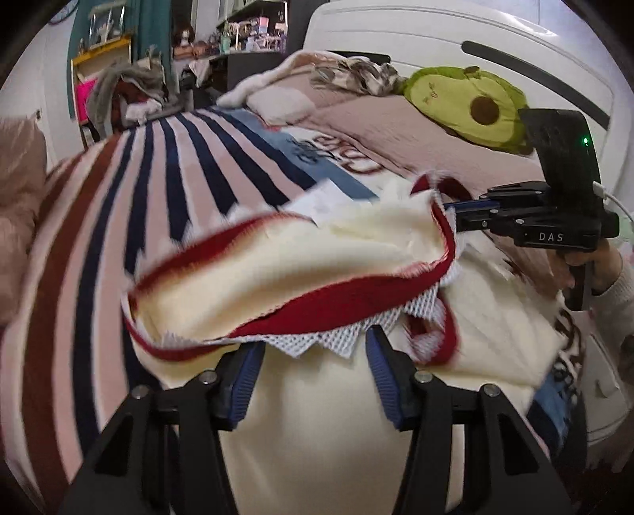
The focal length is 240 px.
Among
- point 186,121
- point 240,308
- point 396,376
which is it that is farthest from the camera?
point 186,121

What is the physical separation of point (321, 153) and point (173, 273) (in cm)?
40.4

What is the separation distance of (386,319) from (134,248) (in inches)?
11.37

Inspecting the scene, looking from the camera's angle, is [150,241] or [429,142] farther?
[429,142]

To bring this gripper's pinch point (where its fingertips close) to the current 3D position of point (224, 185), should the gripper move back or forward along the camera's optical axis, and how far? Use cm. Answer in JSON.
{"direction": "forward", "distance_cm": 21.8}

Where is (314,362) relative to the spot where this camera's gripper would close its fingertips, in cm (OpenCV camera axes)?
(-0.1, 2.0, 0.3)

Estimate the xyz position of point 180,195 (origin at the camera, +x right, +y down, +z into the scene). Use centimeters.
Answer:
(-21.3, -11.3, 32.6)

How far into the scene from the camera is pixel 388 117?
0.49 metres

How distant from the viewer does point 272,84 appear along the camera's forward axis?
707mm

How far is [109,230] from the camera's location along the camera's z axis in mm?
255

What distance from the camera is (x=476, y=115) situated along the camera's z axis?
42.2 centimetres

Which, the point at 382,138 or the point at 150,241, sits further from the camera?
the point at 382,138

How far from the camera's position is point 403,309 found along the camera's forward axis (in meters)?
0.14

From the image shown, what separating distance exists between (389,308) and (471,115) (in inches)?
24.11

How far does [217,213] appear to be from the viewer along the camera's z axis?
0.30m

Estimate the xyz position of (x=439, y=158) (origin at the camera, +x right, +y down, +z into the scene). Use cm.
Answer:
(23.5, -20.8, 38.7)

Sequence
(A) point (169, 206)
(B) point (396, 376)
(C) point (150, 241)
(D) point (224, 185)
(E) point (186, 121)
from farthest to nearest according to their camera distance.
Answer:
(E) point (186, 121), (D) point (224, 185), (A) point (169, 206), (C) point (150, 241), (B) point (396, 376)

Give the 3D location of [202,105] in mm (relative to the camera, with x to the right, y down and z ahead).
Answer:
(-1035, -1471, 1668)

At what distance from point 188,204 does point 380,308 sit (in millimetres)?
304

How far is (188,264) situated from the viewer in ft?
0.53

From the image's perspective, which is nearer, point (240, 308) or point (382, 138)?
point (240, 308)

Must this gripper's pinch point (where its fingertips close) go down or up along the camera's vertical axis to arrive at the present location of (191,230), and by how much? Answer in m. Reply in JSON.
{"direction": "up", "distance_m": 0.080}

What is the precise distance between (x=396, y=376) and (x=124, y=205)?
0.43 metres

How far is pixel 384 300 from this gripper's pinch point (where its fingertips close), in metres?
0.04

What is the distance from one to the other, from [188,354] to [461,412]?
13.3 cm

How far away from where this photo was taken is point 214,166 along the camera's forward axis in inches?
15.66

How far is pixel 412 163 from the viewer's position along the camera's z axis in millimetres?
401
